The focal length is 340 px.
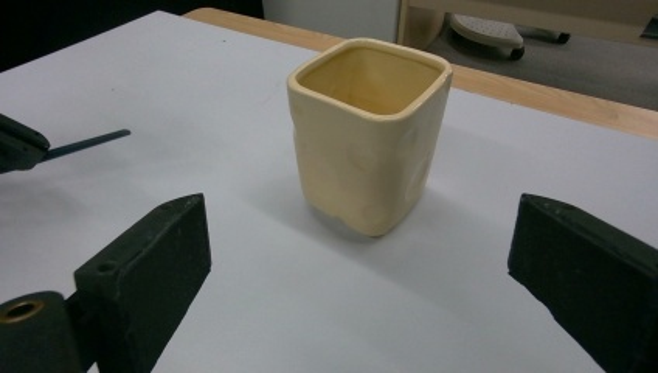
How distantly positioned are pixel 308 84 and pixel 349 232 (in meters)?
0.110

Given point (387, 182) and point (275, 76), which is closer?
point (387, 182)

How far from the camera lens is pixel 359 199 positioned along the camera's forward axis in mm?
214

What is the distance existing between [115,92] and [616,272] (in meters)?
0.483

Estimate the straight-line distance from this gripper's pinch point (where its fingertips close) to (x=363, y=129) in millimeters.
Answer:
75

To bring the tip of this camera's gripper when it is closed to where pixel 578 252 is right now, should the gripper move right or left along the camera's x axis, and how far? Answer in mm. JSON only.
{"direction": "right", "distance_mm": 48}

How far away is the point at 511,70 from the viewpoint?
1535mm

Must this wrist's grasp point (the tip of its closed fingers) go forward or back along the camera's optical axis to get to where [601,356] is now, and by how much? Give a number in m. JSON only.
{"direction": "back", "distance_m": 0.040}

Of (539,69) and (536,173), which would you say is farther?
(539,69)

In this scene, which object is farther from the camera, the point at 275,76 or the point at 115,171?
the point at 275,76

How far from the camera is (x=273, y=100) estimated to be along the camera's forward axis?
381 millimetres

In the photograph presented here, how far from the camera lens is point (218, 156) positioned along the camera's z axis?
318 millimetres

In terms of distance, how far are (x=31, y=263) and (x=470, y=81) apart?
0.476m

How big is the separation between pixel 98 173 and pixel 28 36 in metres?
0.961

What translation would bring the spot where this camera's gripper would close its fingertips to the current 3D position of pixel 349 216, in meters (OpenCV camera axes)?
(0.007, 0.012, 0.122)

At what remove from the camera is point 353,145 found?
0.612ft

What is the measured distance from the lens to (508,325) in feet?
0.659

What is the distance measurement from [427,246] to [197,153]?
8.88 inches

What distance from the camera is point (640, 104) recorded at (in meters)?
1.320

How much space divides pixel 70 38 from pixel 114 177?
1.019 metres

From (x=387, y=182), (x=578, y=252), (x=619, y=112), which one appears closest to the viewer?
(x=578, y=252)

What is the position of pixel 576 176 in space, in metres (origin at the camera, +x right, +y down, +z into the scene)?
(0.211, -0.009, 0.284)

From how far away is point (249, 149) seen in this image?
12.70 inches

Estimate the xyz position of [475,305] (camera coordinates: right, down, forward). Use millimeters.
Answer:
(93, 74, 210)

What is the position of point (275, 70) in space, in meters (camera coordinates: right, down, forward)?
(-0.066, -0.148, 0.428)

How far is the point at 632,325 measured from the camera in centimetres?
6.5

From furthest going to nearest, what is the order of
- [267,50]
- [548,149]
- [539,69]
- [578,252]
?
[539,69] → [267,50] → [548,149] → [578,252]
